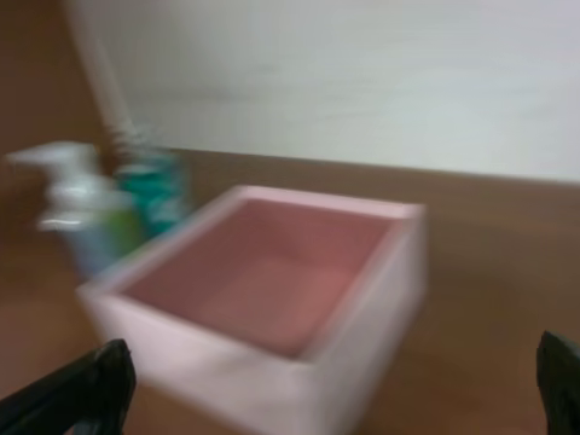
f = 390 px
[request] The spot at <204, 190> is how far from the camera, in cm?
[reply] 70.0 centimeters from the camera.
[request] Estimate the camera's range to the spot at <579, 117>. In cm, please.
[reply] It's about 47.0 centimeters away.
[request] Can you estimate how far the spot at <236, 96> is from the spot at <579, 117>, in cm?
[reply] roughly 58.7 centimeters
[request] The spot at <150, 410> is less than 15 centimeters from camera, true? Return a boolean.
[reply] False
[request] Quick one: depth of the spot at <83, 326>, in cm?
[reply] Roughly 41.6 centimeters from the viewpoint.
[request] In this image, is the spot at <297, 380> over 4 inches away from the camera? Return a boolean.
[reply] True
